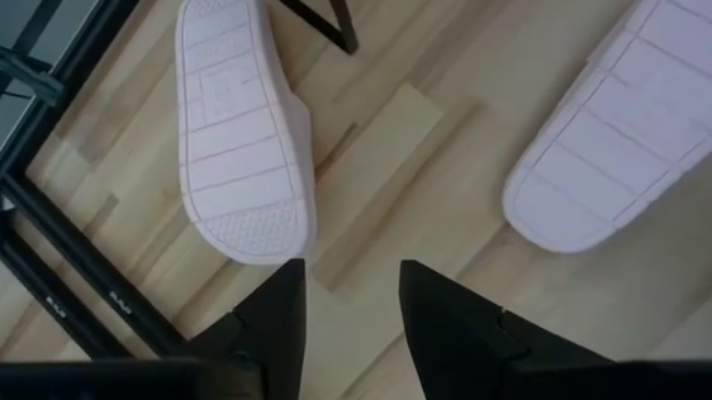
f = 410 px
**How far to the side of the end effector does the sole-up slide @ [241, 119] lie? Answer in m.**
0.067 meters left or so.

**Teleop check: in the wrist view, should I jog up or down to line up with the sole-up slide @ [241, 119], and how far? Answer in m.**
Offset is 0.015 meters up.

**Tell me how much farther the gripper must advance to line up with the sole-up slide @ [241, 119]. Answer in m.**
Looks like 0.213 meters.

